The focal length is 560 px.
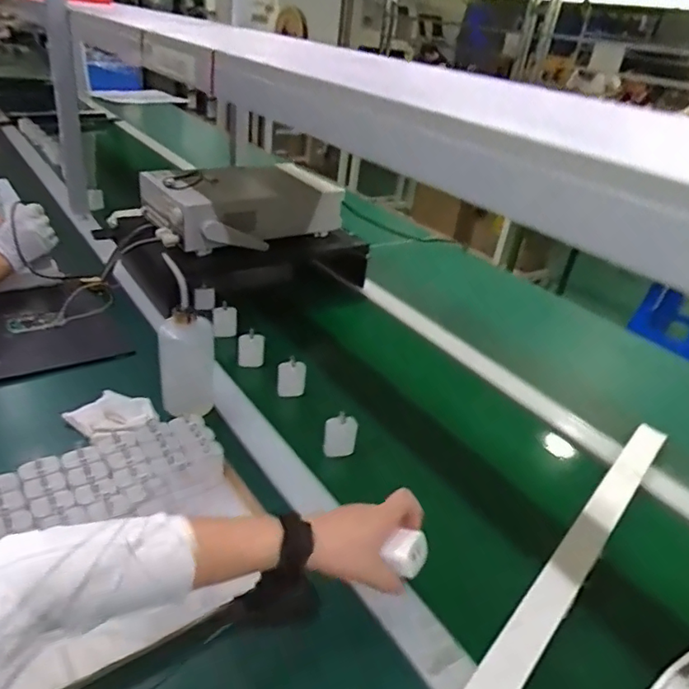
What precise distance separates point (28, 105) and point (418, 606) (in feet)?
8.113

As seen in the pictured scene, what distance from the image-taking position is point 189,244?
39.62 inches

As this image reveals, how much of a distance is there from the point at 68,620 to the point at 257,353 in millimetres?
567

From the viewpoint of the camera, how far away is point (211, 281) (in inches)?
42.36

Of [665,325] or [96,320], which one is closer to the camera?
[96,320]

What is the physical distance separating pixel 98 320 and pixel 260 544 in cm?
63.2

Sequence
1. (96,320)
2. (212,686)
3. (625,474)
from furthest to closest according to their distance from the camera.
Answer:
(96,320) → (625,474) → (212,686)

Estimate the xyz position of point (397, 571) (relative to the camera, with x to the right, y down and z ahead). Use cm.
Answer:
(4.7, 20.2, 49.6)

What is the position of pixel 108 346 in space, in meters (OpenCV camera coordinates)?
(-0.381, 0.003, 0.899)

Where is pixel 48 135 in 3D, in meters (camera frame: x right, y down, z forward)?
(-1.059, -0.747, 1.994)

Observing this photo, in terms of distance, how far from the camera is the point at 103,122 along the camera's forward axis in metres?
2.150

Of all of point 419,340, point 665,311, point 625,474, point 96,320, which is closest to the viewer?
point 625,474

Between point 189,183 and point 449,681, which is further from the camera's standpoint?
point 189,183

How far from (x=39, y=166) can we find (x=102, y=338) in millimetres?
1132

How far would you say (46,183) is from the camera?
1.653 meters

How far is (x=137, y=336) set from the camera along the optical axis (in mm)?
913

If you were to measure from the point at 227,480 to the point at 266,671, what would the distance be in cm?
22.8

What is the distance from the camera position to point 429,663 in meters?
0.533

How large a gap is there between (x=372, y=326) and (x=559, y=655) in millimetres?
639

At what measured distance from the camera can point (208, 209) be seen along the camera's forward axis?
1001 mm

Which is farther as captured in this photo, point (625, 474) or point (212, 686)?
point (625, 474)

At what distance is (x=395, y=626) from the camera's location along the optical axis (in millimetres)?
542

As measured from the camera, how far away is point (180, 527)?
0.435 m
